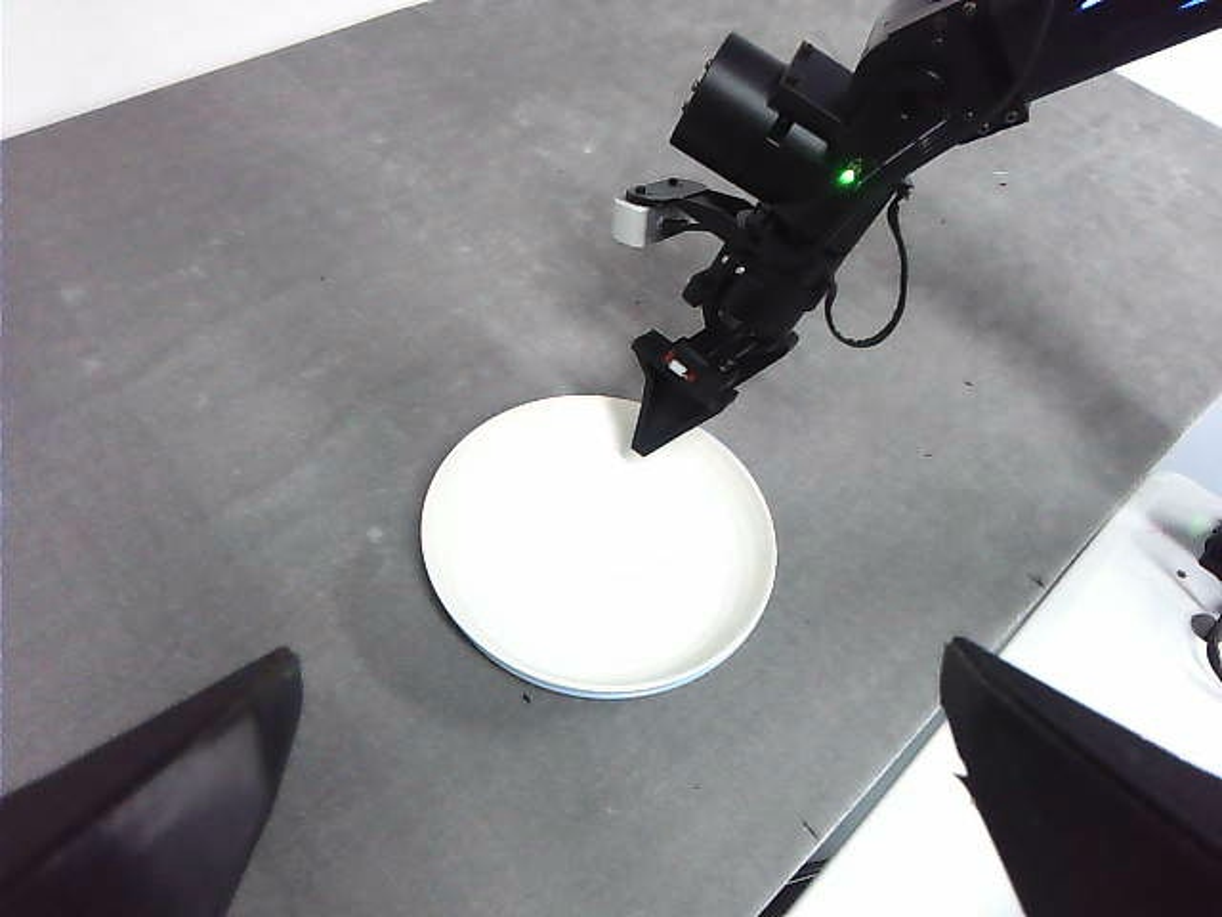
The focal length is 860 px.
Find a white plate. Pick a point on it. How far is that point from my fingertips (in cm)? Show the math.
Where the fingertips would meet: at (632, 667), depth ≈ 12.3 cm
White plate: at (608, 572), depth ≈ 50.3 cm
Ahead = object depth - fingertip depth = 50.3 - 12.3 = 38.0 cm
Right of the fingertips ≈ -1.1 cm
Down from the fingertips ≈ 3.6 cm
Total distance = √(ahead² + right² + down²) = √(38.0² + (-1.1)² + 3.6²) = 38.2 cm
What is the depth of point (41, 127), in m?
0.705
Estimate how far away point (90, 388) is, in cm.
55.7
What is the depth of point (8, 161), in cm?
67.8
